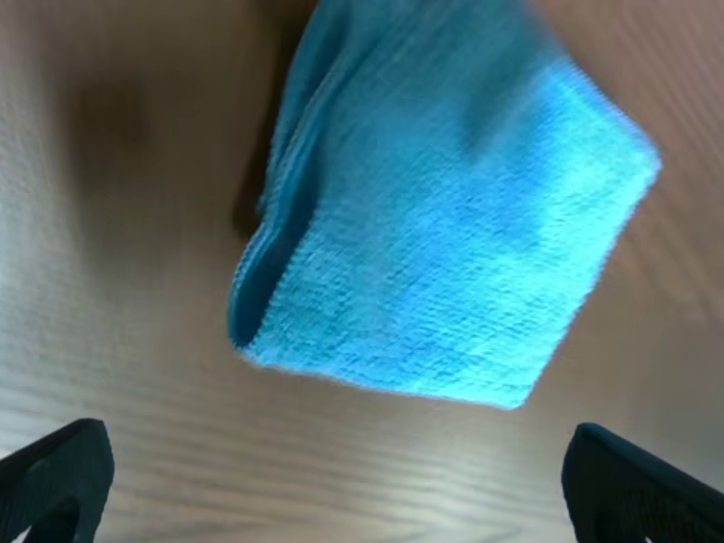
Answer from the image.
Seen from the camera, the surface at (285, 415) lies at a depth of 0.201 metres.
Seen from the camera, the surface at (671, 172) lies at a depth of 0.275 metres.
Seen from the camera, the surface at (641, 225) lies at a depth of 0.278 metres.
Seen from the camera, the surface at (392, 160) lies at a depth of 0.136 metres.
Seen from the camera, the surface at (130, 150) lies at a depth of 0.137 metres.
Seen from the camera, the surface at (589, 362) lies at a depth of 0.302 metres.
